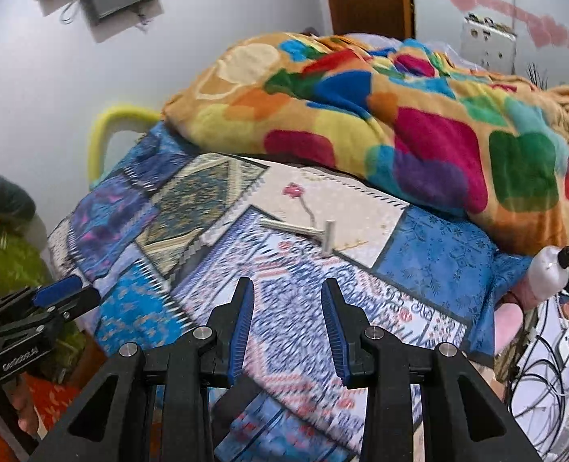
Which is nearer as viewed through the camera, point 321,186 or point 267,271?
point 267,271

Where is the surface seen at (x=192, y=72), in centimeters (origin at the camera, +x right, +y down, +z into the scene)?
(-54.5, -93.3, 117.4)

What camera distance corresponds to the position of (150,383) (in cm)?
6.3

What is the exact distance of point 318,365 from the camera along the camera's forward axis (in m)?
0.219

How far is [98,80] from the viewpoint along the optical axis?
0.748 m

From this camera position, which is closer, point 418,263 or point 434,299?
point 434,299

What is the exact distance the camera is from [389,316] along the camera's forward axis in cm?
23.0

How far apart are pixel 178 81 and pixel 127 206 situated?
3.709ft

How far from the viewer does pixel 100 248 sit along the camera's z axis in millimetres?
370

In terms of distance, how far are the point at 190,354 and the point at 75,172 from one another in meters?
1.271

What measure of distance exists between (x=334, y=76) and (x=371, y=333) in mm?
503

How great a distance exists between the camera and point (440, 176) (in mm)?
291

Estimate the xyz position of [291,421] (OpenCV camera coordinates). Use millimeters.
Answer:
(7, 186, 190)

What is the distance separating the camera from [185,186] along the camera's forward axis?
43.4cm

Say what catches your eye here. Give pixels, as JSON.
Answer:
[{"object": "white bottle", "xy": [548, 275]}]

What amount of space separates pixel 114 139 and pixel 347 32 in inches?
94.71

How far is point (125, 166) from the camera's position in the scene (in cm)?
53.5

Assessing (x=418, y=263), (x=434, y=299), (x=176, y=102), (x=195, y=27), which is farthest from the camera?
(x=195, y=27)
